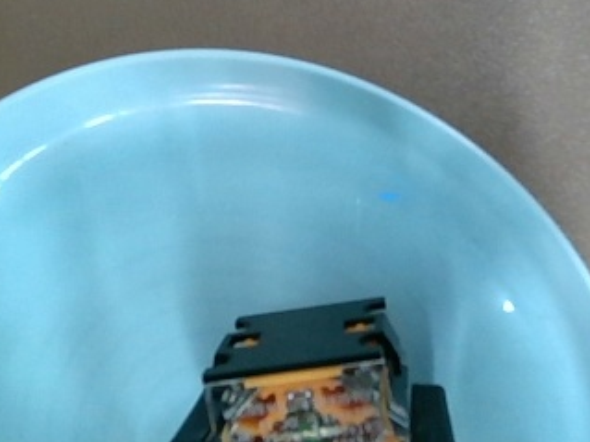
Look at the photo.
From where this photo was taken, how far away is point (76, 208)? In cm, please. about 17.2 cm
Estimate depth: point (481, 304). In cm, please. about 15.5 cm
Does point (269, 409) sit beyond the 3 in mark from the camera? yep
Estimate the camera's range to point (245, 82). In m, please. about 0.154 m
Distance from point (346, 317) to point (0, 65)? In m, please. about 0.102 m
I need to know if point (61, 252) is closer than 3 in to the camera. nope
